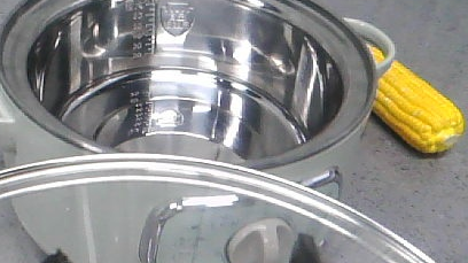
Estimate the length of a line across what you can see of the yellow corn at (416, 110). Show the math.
Real span ≈ 5.0 cm
Edges: (398, 134), (435, 88)
Span in pixels = sqrt((435 - 398)^2 + (134 - 88)^2) = 59 px
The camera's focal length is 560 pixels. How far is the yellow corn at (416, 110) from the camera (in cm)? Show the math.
Distance from the camera = focal length * real span / span in pixels = 560 * 5.0 / 59 = 47.5 cm
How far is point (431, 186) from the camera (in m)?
0.48
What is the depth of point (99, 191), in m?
0.20
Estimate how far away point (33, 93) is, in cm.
31.9
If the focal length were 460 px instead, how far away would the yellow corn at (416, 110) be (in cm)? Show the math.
Distance from the camera = focal length * real span / span in pixels = 460 * 5.0 / 59 = 39.0 cm
